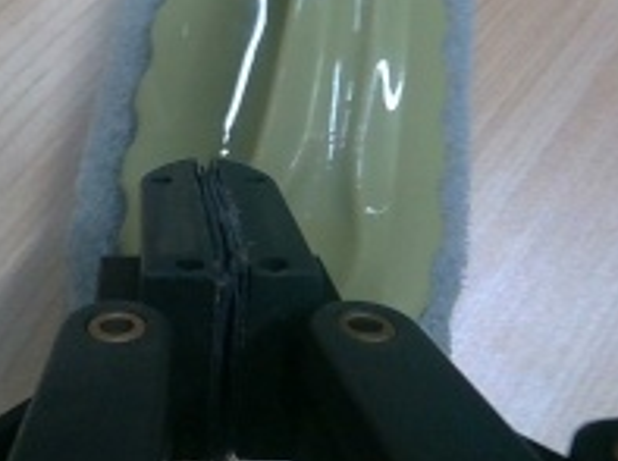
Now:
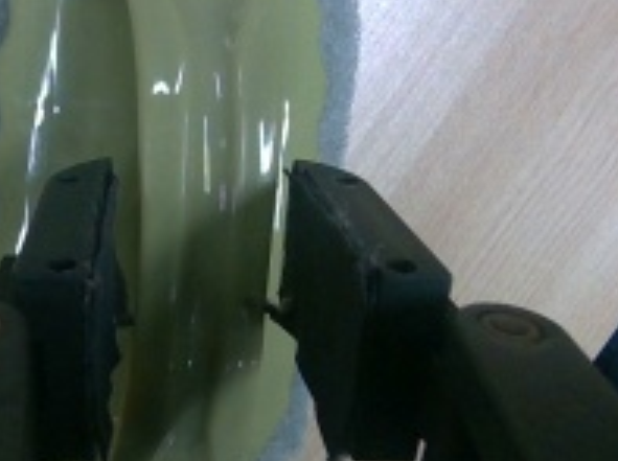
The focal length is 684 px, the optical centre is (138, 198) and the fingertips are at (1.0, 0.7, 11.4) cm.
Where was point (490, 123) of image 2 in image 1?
[616, 128]
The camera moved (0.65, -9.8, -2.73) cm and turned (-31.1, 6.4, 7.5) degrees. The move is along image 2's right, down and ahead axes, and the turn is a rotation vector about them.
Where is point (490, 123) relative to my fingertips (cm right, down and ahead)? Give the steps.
Match in image 1: (616, 128)
Lens distortion: small
Corrected for the turn = (616, 128) rotated by (31.1, -6.4, -7.5) degrees = (573, -368)
Shift in y = -368 - 123 = -491 px
Pixels from centre = -368 - 198 = -566 px
Depth = (focal length × move down - pixels from centre × move ahead) / shift = (684 × (-9.8) - (-566) × (-2.73)) / (-491) = (-6703.2 - 1545.18) / (-491) = -8248.38 / (-491) = 16.8 cm
Right of the camera = (x - centre x) × depth / focal length = (490 - 138) × 16.8 / 684 = 8.6 cm
Down from the camera = (y - centre y) × depth / focal length = (123 - 198) × 16.8 / 684 = -1.8 cm
From the fingertips = (right, down, depth) - fingertips = (8.6, -1.8, 16.8) - (1.0, 0.7, 11.4) = (7.6, -2.5, 5.4) cm
Between the fingers? no
